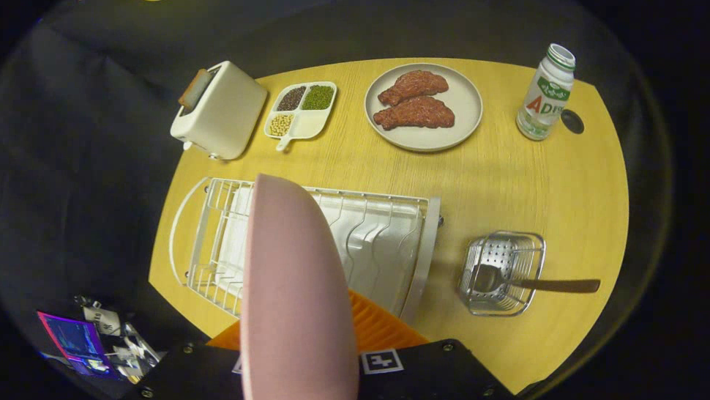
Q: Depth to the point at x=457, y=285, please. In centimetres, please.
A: 28 centimetres
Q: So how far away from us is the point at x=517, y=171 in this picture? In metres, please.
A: 0.30 metres
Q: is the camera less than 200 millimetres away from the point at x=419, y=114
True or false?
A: false
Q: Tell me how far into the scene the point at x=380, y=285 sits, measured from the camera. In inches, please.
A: 12 inches
